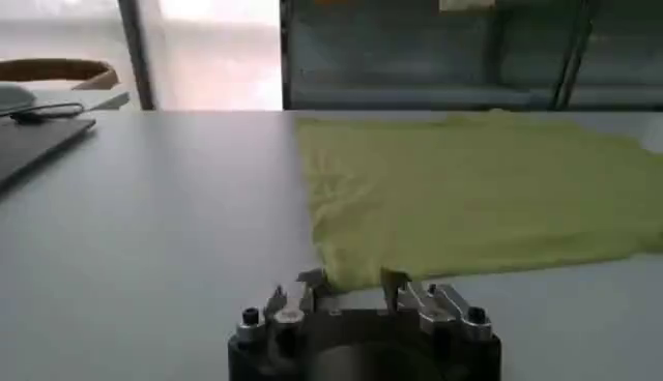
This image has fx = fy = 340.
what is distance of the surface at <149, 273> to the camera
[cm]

23.1

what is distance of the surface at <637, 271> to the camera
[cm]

24.9

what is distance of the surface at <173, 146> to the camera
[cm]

45.7

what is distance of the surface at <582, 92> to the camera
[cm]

136.8

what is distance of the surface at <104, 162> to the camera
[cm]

40.3

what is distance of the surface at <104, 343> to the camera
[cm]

18.1

